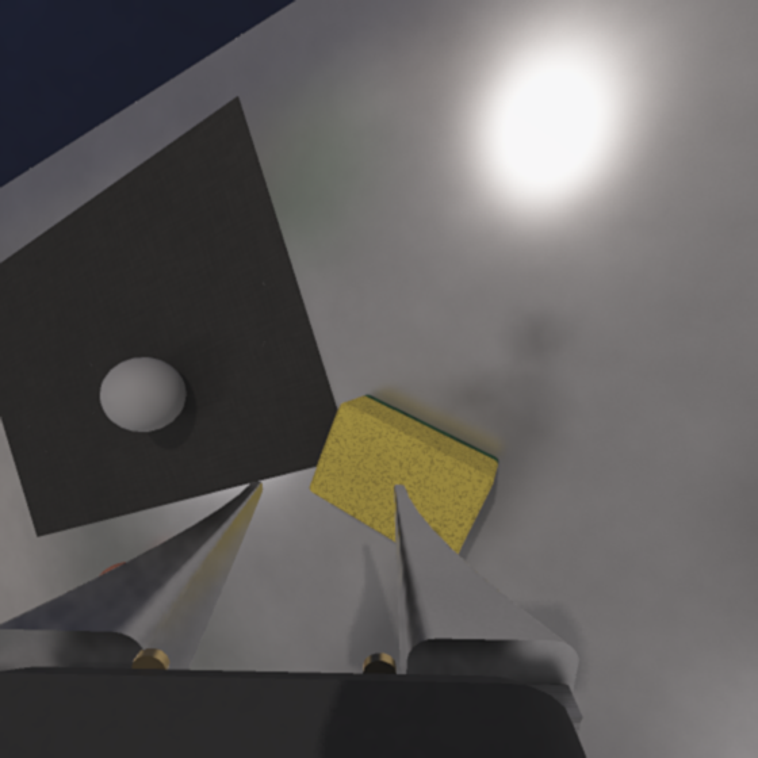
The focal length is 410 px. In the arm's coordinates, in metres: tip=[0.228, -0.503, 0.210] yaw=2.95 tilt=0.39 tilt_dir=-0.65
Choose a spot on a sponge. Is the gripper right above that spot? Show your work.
Sponge: pixel (409, 458)
Where the gripper would land: (421, 418)
Error right in the image ≈ 0.004 m
Error up in the image ≈ -0.014 m
Image right, in the arm's axes = (cos(yaw), sin(yaw)) = (cos(2.95), sin(2.95)) = (-0.982, 0.190)
Image up, in the arm's axes = (-sin(yaw), cos(yaw)) = (-0.190, -0.982)
Move = error right × image right + error up × image up = 0.004 × (-0.982, 0.190) + (-0.014) × (-0.190, -0.982) = (-0.001, 0.015) m
Goal = tip + move = (0.228, -0.503) + (-0.001, 0.015) = (0.227, -0.488) m
Distance to move = √((-0.001)² + 0.015²) = 0.015 m
Lined up (within 0.02 m)? 0.015 < 0.02, so yes
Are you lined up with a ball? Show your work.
Ball: pixel (142, 394)
Where the gripper would land: (421, 418)
Error right in the image ≈ -0.174 m
Error up in the image ≈ 0.008 m
Image right, in the arm's axes = (cos(yaw), sin(yaw)) = (cos(2.95), sin(2.95)) = (-0.982, 0.190)
Image up, in the arm's axes = (-sin(yaw), cos(yaw)) = (-0.190, -0.982)
Move = error right × image right + error up × image up = -0.174 × (-0.982, 0.190) + 0.008 × (-0.190, -0.982) = (0.169, -0.041) m
Goal = tip + move = (0.228, -0.503) + (0.169, -0.041) = (0.397, -0.544) m
Distance to move = √(0.169² + (-0.041)²) = 0.174 m
Lined up (within 0.02 m)? 0.174 ≥ 0.02, so no
